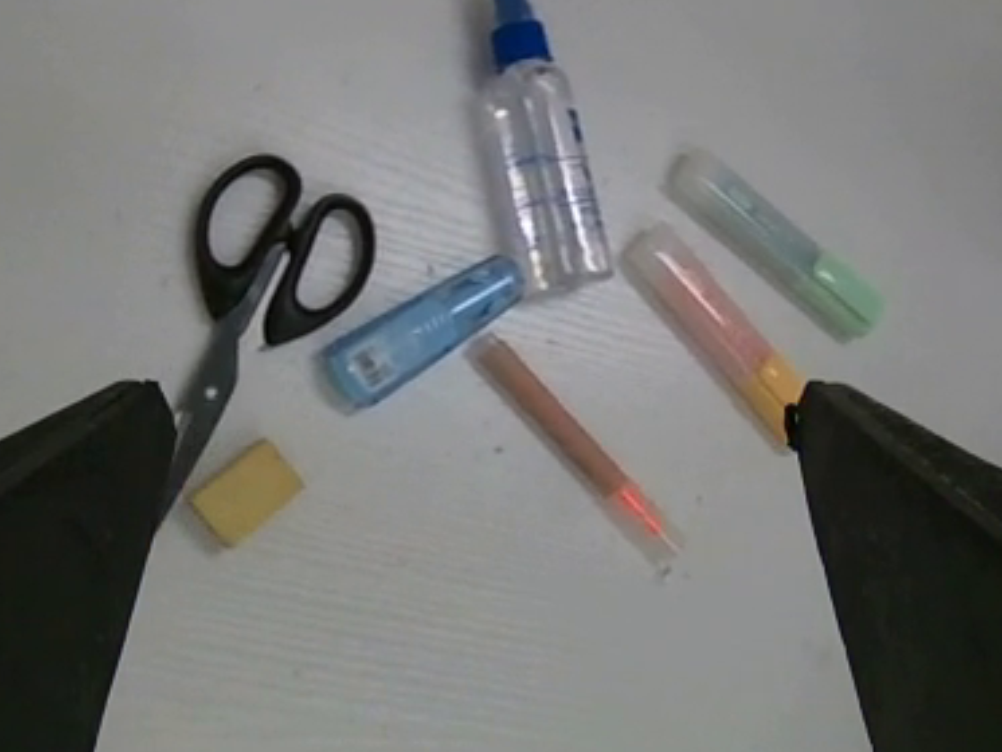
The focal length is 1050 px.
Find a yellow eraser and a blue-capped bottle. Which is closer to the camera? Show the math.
Yellow eraser: at (256, 487), depth ≈ 35.1 cm
Blue-capped bottle: at (530, 124), depth ≈ 40.6 cm
Depths: 35.1 < 40.6
Closer: yellow eraser
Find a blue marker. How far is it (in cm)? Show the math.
Location: (388, 353)
Opposite edges: (335, 383), (519, 278)
Size in pixels = √((519 - 335)² + (383 - 278)²) = 212 px
Real size ≈ 8.2 cm
Distance = focal length × real size / size in pixels = 1050 × 8.2 / 212 = 40.6 cm
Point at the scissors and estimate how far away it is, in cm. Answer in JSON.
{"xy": [232, 286], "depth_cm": 36.3}
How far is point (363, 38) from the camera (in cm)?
40.4
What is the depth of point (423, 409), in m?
0.391
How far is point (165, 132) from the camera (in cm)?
36.6
